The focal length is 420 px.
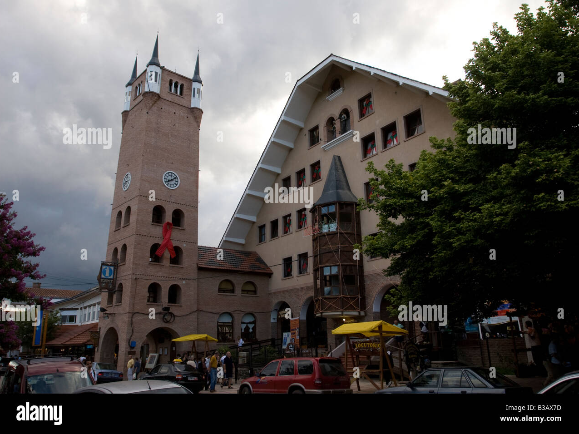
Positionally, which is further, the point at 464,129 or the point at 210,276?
the point at 210,276

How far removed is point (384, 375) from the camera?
18.0m

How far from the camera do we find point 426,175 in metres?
13.5

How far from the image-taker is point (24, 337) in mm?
49358

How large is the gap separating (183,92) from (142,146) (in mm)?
6937

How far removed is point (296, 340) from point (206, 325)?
24.3 ft

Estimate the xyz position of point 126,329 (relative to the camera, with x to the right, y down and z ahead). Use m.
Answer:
(-10.76, 7.42, 27.83)

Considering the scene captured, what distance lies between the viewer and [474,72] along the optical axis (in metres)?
12.8

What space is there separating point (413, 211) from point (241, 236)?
25.3 metres

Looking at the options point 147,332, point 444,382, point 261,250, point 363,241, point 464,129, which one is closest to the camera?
point 444,382

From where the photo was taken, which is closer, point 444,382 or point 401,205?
point 444,382

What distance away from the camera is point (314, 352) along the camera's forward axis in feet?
87.8

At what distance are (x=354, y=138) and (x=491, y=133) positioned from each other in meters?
17.4

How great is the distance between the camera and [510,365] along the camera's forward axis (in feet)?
59.6

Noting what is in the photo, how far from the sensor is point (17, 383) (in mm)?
9452

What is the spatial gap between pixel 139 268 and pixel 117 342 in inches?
261

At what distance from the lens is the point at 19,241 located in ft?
64.5

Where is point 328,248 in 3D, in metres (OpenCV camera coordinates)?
(2.46, 2.01, 26.83)

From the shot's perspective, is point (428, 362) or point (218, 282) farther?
point (218, 282)

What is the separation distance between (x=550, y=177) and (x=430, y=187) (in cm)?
418

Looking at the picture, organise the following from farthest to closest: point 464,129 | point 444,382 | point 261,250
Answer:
point 261,250 > point 464,129 > point 444,382

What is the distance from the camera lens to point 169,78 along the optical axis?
35265 millimetres

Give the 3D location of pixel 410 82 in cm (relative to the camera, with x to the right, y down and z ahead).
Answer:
(695, -769, 2418)
